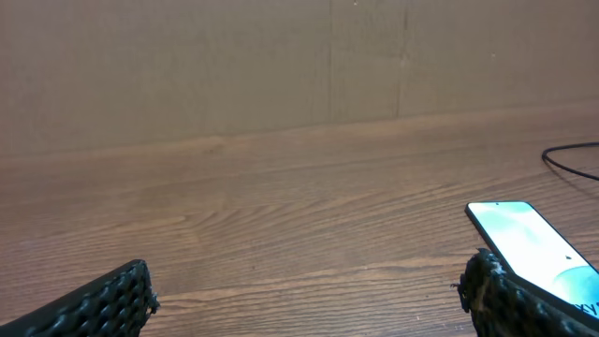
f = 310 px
The axial distance from the jaws to the phone is 6 inches.
The lateral offset of the phone from the gripper fingertips is 9 inches to the right.
